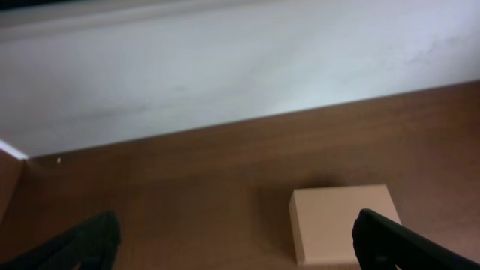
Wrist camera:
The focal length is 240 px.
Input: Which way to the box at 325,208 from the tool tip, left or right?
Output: Right.
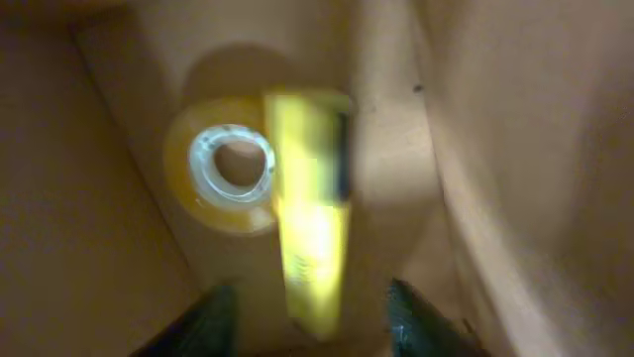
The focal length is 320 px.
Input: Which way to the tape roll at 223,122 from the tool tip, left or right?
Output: Left.
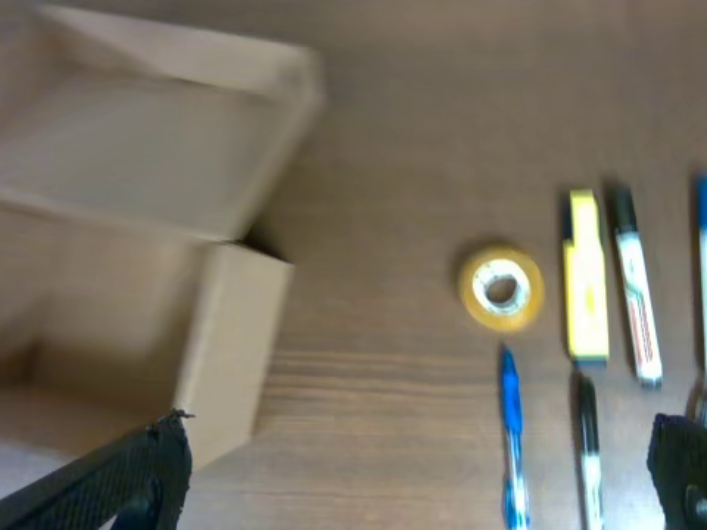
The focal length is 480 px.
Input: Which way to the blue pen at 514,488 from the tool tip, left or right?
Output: Right.
